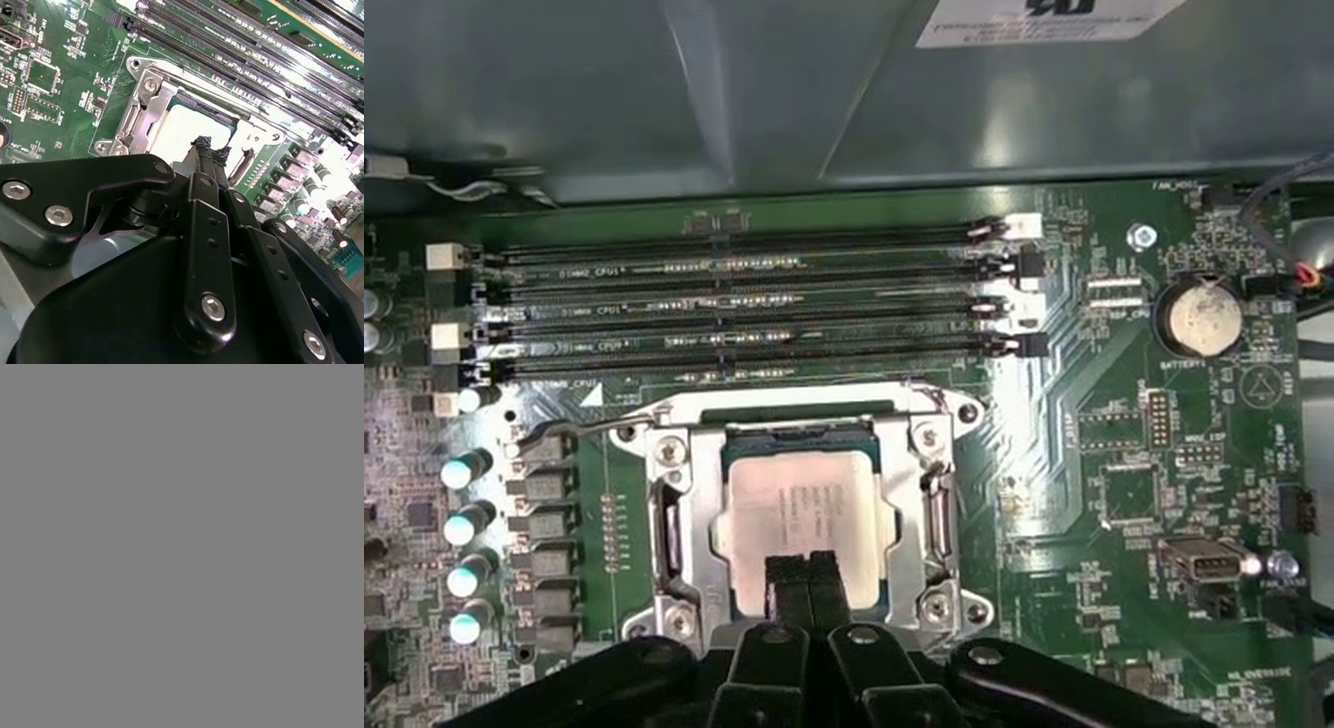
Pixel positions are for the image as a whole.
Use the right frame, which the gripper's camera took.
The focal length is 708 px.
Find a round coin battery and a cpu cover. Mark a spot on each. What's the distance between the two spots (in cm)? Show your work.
Round coin battery: at (1197, 317), depth ≈ 19.1 cm
Cpu cover: at (929, 487), depth ≈ 19.0 cm
Offset across the image ≈ 8.7 cm
Depth offset = 19.1 − 19.0 = 0.1 cm
Total distance = √(offset across the image² + depth offset²) = √(8.7² + 0.1²) = 8.7 cm
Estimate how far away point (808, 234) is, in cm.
19.3
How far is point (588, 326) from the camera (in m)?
0.19
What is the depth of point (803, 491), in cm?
18.6
